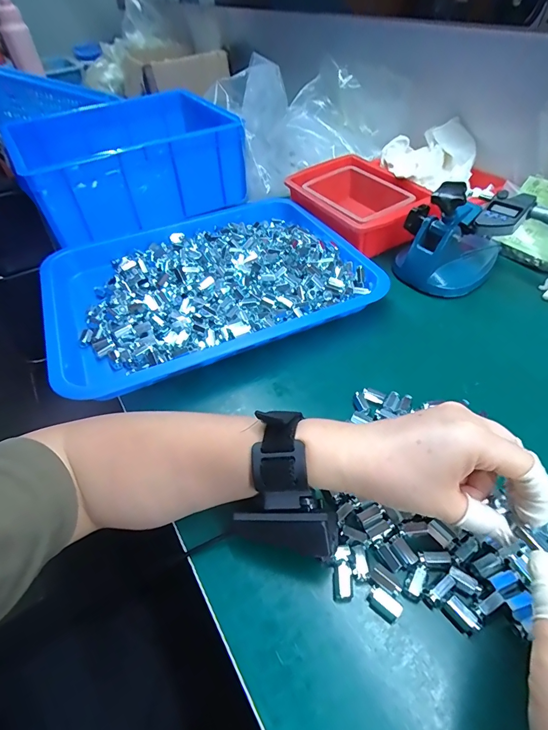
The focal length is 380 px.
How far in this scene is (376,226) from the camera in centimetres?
48.9

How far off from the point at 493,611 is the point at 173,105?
0.892 m

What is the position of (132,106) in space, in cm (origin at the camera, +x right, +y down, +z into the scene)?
(-26.1, -48.0, 70.3)

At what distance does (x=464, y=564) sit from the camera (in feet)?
0.868

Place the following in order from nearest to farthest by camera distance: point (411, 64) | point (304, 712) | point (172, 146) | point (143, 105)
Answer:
1. point (304, 712)
2. point (172, 146)
3. point (411, 64)
4. point (143, 105)

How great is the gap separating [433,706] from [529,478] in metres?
0.144

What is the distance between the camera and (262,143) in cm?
75.9

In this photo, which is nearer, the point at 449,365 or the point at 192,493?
the point at 192,493

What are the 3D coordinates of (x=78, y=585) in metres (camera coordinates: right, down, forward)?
(-0.291, 0.328, 0.565)

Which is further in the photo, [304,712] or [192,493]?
[192,493]

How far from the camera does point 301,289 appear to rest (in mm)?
460

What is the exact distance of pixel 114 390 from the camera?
35.3 centimetres

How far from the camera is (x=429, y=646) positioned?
0.239 meters

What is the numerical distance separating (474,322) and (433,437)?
27.6cm

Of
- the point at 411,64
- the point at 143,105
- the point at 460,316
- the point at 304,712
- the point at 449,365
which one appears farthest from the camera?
the point at 143,105

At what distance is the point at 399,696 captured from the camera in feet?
0.730

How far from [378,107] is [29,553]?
804mm

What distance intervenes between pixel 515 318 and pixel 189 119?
677mm

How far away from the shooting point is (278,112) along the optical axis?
645 mm

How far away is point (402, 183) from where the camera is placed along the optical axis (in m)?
0.560

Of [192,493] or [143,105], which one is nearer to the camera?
[192,493]

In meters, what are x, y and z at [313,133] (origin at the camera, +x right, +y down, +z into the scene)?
(0.071, -0.418, 0.686)

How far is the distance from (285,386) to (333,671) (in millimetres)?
230
